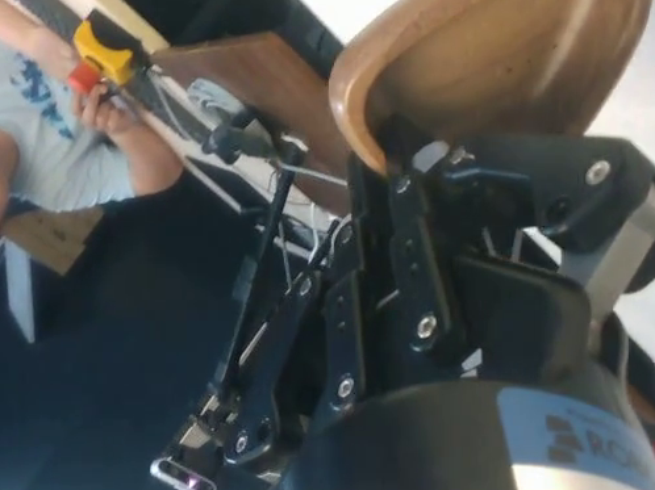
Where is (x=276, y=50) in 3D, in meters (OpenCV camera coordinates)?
(-0.049, -0.187, 0.777)

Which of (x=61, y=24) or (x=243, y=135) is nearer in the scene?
(x=243, y=135)

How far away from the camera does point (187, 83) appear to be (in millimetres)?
1066

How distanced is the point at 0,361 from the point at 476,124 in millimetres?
3377

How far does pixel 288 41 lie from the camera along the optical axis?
0.779 meters

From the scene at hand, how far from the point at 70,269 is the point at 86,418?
964 mm

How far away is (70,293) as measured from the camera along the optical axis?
10.392 feet

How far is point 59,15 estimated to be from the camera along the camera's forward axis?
3.941 feet

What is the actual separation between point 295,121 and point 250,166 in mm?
413

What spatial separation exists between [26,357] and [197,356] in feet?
3.830

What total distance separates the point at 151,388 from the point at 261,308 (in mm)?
1320

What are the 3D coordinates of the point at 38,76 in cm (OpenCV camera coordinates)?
(-59.3, -34.6, 164.3)

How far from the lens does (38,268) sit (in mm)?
3165

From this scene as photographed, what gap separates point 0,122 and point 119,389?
1.050 m

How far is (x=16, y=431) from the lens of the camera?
8.972 ft

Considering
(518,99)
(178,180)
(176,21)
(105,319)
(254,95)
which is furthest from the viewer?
(105,319)

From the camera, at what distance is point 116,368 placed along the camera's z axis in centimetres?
252.7

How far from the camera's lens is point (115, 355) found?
8.502ft

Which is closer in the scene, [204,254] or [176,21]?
[176,21]

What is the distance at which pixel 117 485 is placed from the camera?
210.3cm

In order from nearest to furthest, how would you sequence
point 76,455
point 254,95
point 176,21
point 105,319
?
point 254,95 < point 176,21 < point 76,455 < point 105,319

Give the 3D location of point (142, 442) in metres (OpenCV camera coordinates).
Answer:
(-0.506, 0.540, 2.158)

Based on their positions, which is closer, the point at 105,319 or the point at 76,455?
the point at 76,455
